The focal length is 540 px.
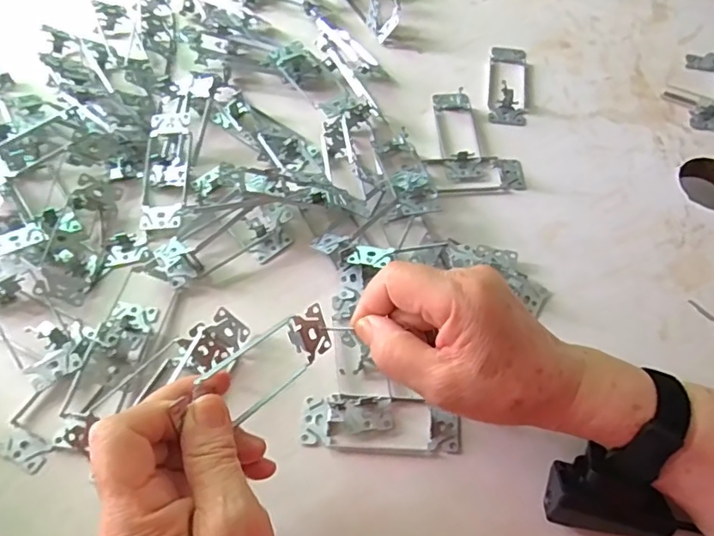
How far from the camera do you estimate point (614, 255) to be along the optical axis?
426 mm

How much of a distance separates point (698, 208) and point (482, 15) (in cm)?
30.2

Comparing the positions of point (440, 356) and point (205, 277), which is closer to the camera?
point (440, 356)

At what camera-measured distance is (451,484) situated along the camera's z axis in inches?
13.72

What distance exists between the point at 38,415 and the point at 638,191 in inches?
19.45

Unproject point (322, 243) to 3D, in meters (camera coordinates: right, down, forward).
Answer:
(-0.026, -0.019, 0.428)

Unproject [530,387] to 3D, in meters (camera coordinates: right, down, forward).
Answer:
(0.091, 0.063, 0.278)

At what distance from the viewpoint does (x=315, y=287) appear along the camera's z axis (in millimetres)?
426

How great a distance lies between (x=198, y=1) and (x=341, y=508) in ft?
1.701

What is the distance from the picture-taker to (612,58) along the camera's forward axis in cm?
54.1

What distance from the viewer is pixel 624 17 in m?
0.569

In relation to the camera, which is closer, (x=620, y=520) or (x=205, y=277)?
(x=620, y=520)

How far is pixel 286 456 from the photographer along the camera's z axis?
0.362 meters

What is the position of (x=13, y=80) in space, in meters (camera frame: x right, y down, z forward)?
(-0.323, -0.177, 0.544)

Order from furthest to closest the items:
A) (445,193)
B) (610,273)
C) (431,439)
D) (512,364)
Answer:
(445,193)
(610,273)
(431,439)
(512,364)

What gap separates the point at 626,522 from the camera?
1.017ft

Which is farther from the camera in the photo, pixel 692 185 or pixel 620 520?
pixel 692 185

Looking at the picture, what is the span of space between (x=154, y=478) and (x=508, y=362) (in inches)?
7.00

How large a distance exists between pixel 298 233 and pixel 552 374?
241 millimetres

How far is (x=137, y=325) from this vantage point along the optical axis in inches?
16.31

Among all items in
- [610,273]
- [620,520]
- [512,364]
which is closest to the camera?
[512,364]

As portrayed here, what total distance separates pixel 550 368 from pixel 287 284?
0.219 metres

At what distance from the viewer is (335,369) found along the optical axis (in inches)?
15.47
